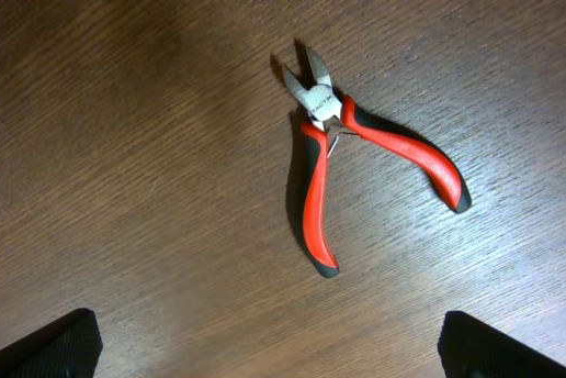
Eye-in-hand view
Q: Hey, is the hand aimed at the cutting pliers at pixel 374,130 to within about 4 centimetres? Yes or no?
A: No
Q: What's the remaining forward stroke to the cutting pliers at pixel 374,130?
A: 8.0 centimetres
